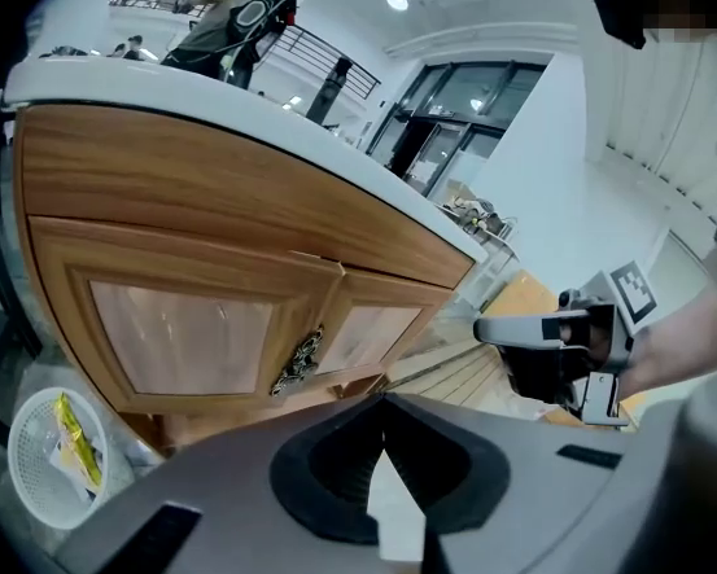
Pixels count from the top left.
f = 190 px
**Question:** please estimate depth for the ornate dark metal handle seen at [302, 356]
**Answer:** 11.3 in

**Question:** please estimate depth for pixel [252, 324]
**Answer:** 8.3 in

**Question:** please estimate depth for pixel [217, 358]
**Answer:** 8.6 in

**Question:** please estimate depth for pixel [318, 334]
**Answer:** 10.7 in

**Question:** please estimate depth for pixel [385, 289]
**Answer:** 10.6 in

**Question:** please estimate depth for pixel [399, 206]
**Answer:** 7.7 in

